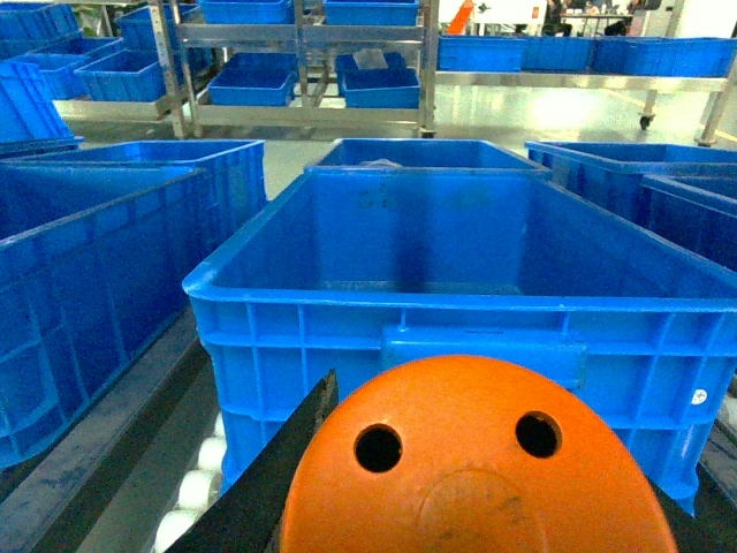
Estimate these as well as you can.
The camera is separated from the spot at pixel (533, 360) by 0.236 m.
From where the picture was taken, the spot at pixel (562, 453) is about 0.065 m away.
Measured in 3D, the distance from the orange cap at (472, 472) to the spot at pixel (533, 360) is 0.185 m.
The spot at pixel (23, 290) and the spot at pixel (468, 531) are 0.377 m apart.
